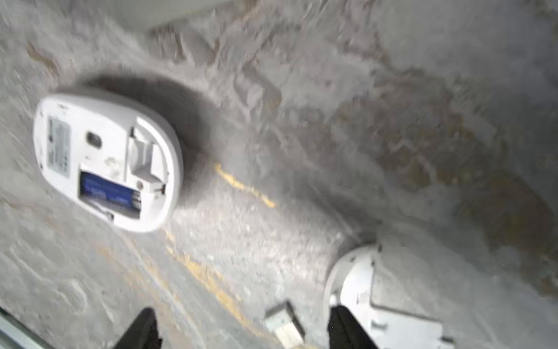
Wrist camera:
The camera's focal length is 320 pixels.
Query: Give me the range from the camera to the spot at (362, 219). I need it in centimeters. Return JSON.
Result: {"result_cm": 16.2}
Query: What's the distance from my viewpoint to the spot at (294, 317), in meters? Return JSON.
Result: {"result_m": 0.176}
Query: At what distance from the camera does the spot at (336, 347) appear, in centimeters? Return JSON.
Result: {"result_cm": 9.2}
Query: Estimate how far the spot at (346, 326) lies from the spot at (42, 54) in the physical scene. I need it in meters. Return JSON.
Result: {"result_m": 0.216}
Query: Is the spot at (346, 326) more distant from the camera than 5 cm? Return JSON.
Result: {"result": true}
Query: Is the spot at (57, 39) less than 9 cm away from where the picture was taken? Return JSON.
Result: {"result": false}
